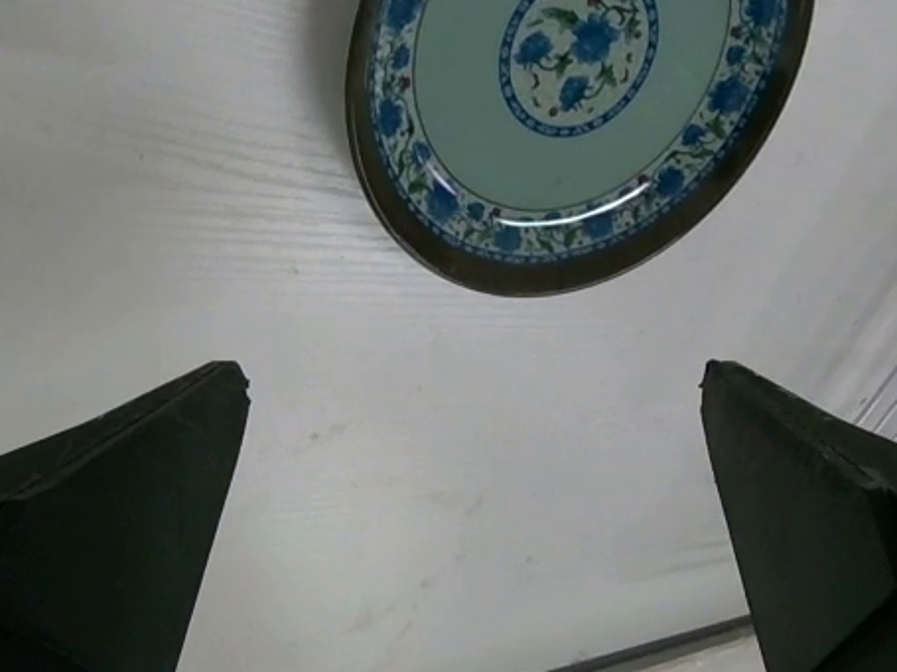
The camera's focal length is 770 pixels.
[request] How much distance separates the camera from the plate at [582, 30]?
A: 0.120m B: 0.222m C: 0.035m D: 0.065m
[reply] B: 0.222m
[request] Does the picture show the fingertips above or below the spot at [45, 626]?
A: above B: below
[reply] A: above
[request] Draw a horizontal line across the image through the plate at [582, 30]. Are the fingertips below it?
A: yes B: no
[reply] A: yes
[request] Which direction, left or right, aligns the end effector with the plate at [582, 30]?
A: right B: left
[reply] A: right
